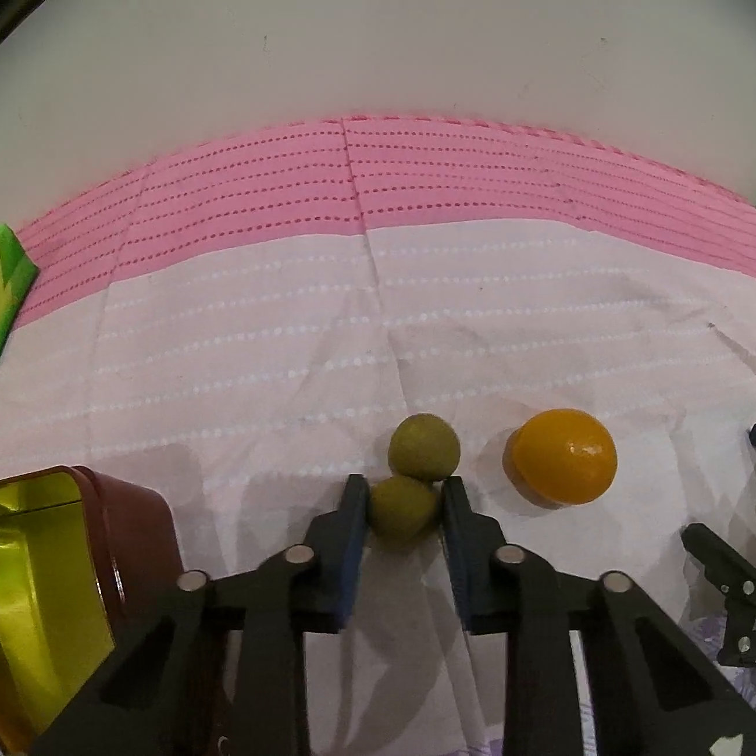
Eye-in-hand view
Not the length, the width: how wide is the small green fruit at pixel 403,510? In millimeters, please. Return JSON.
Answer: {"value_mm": 21}
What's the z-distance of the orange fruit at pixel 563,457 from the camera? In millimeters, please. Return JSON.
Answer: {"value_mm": 107}
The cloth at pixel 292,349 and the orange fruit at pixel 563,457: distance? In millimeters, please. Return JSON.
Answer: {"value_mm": 110}
